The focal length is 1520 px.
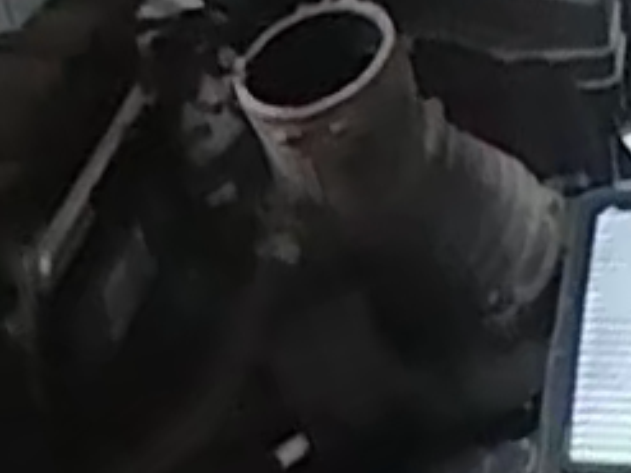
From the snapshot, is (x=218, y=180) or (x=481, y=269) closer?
(x=481, y=269)

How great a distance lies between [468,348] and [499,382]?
3.1cm

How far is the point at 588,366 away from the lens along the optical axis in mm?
800

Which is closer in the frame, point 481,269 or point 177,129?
point 481,269

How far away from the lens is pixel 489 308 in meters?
0.806

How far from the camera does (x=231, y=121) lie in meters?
0.912

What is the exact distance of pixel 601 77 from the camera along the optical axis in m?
0.887

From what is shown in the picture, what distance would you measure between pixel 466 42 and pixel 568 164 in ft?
0.354

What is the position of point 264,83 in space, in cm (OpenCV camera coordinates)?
(-2.5, -7.6, 75.3)

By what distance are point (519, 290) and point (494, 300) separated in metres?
0.015

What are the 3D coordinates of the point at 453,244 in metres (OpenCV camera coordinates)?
(0.071, 0.004, 0.777)

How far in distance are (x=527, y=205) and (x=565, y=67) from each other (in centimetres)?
11.9

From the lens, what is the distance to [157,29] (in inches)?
36.15

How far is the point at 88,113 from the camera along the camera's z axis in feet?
2.750

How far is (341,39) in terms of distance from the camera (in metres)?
0.768

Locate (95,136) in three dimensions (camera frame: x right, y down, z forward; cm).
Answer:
(-12.1, -5.5, 85.5)

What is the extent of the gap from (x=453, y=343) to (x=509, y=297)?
39 millimetres

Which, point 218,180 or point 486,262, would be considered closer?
point 486,262

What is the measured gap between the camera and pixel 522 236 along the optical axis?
0.795 meters

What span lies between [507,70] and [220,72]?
0.165 m

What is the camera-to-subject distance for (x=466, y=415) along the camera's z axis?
2.737ft
